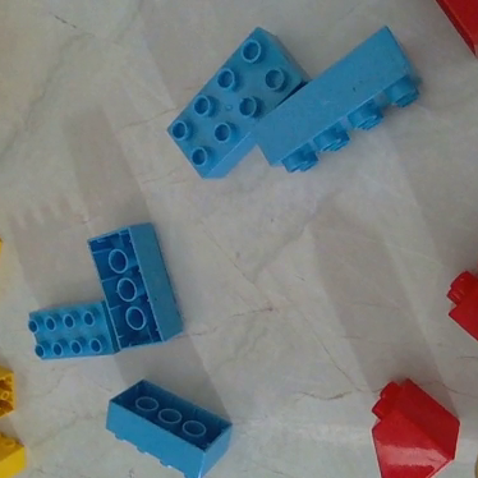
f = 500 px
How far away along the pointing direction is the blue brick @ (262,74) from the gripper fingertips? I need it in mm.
The forward distance from the fingertips along the approach axis to the blue brick @ (262,74) is 156 millimetres.

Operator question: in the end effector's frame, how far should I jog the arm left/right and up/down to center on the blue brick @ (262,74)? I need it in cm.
The alignment correction needed for the blue brick @ (262,74) in the gripper frame is 1.7 centimetres to the right and 5.1 centimetres up.

